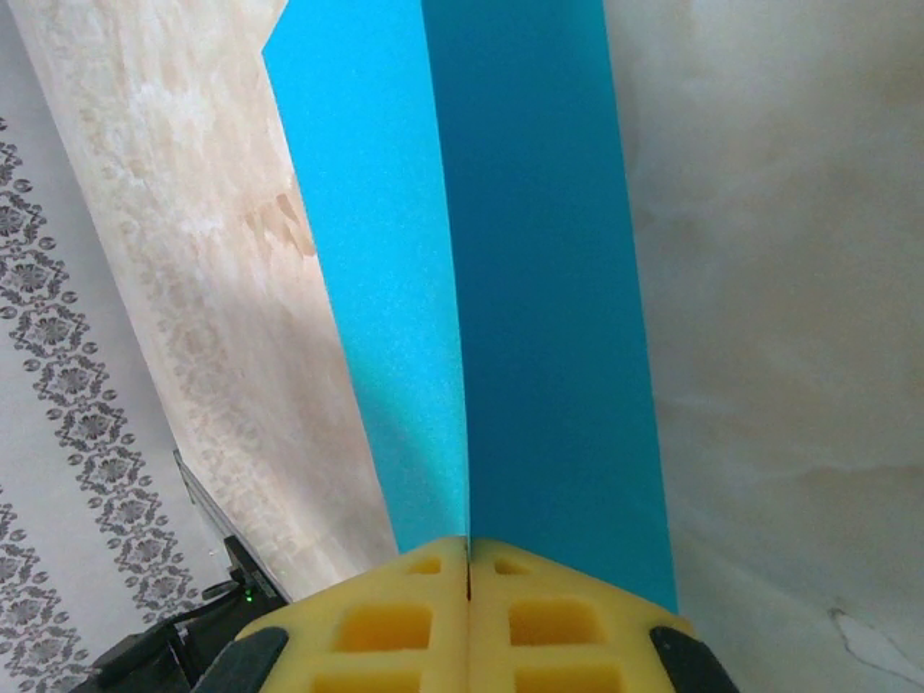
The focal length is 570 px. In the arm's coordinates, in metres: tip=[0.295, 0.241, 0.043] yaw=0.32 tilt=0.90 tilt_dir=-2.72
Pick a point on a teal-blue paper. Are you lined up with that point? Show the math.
Teal-blue paper: at (443, 119)
Spot straight below the gripper: (595, 480)
Gap right in the image: about -0.015 m
Gap up in the image: about 0.067 m
Image right, in the arm's axes = (cos(yaw), sin(yaw)) = (cos(0.32), sin(0.32)) = (0.949, 0.315)
Image up, in the arm's axes = (-sin(yaw), cos(yaw)) = (-0.315, 0.949)
Move = gap right * image right + gap up * image up = -0.015 * (0.949, 0.315) + 0.067 * (-0.315, 0.949) = (-0.035, 0.059) m
Target = tip + move = (0.295, 0.241) + (-0.035, 0.059) = (0.260, 0.300) m
Distance to move = sqrt((-0.035)^2 + 0.059^2) = 0.069 m
Lined up (within 0.02 m)? 0.069 >= 0.02, so no
